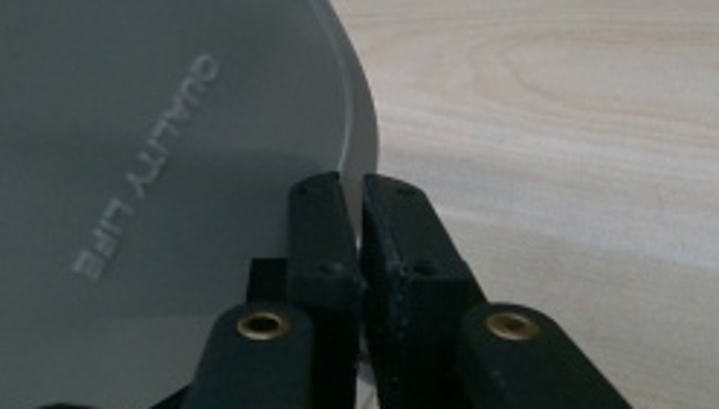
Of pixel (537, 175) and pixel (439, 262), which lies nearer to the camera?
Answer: That's pixel (439, 262).
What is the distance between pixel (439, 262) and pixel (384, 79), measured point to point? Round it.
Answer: Just about 7 inches.
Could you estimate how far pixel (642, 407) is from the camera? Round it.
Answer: Pixel (642, 407) sits about 7 inches away.
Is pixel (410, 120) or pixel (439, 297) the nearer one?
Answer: Pretty sure it's pixel (439, 297).
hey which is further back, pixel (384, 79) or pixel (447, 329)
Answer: I'd go with pixel (384, 79).
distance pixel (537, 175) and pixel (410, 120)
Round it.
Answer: That's roughly 2 inches.
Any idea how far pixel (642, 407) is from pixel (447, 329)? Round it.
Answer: The distance is about 5 inches.
